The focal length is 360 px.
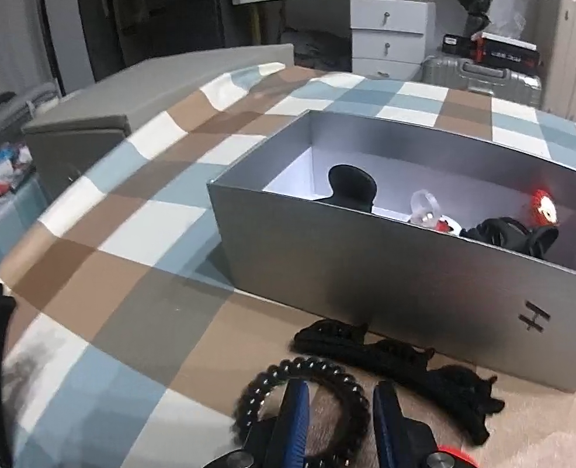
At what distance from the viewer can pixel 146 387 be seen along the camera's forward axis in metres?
0.149

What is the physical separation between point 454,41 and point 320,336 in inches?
59.54

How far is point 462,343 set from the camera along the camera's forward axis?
0.133 meters

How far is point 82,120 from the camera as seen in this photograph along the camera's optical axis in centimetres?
41.4

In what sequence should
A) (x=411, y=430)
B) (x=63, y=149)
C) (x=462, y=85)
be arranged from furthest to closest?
1. (x=462, y=85)
2. (x=63, y=149)
3. (x=411, y=430)

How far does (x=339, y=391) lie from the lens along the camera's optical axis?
135mm

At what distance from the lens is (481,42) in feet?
3.501

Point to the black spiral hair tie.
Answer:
(356, 411)

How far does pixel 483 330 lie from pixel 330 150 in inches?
5.68

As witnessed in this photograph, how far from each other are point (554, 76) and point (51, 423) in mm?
1729

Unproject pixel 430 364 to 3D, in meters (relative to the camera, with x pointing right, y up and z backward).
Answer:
(0.061, -0.056, -0.139)

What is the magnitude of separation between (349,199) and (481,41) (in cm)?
130.8

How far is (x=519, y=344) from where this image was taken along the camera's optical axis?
0.381 feet

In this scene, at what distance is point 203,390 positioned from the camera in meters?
0.145

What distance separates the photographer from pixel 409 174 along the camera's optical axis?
0.204 meters

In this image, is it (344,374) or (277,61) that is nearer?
(344,374)

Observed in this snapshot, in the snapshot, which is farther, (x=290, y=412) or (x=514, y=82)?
(x=514, y=82)

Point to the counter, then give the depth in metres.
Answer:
(113, 338), 0.175 metres

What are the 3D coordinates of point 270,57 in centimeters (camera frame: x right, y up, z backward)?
(-3.7, 29.2, -54.5)

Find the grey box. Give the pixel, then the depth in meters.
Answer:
(428, 279), 0.123 meters
